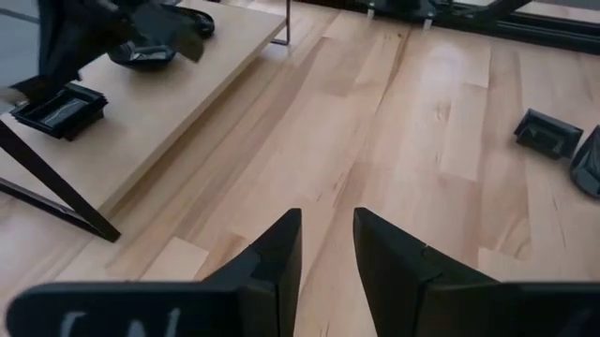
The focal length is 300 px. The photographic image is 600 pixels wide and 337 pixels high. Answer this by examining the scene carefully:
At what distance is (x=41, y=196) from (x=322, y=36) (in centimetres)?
46.3

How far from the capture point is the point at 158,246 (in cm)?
28.8

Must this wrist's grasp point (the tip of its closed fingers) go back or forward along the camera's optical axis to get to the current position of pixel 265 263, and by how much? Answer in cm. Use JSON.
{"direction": "back", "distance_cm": 4.3}

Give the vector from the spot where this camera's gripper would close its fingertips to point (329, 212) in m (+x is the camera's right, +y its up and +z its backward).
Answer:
(0.018, -0.023, -0.203)

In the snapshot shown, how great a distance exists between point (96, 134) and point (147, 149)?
6.5 cm

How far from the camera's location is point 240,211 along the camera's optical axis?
313mm

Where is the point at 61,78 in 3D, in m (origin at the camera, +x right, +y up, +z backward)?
(-0.208, 0.081, -0.260)

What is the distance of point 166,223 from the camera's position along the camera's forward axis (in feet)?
0.996

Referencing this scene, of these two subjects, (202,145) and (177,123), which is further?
(202,145)

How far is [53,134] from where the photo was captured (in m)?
0.294

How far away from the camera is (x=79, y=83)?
37.4 centimetres

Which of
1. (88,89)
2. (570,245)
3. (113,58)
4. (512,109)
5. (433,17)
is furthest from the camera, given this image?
(433,17)

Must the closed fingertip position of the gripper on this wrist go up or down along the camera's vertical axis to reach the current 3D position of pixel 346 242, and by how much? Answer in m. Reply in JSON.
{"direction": "down", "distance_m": 0.050}

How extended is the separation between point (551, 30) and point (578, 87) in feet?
0.460

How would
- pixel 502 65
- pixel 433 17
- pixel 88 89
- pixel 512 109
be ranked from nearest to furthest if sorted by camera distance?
pixel 88 89, pixel 512 109, pixel 502 65, pixel 433 17

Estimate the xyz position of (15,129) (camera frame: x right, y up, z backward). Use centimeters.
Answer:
(-30.7, 4.4, -32.1)

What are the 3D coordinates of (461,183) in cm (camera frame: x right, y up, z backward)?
(17.7, -1.4, -33.6)

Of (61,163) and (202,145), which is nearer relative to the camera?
(61,163)

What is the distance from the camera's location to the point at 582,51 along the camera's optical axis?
1.666 ft

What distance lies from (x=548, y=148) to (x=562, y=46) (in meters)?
0.286

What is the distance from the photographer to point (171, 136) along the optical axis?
321 millimetres

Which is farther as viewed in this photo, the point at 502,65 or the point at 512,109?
the point at 502,65

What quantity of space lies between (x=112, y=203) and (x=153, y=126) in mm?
94

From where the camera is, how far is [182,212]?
0.311 meters

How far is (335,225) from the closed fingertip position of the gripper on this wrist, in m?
0.198

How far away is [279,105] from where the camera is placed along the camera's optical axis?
419 mm

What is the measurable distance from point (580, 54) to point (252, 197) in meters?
0.592
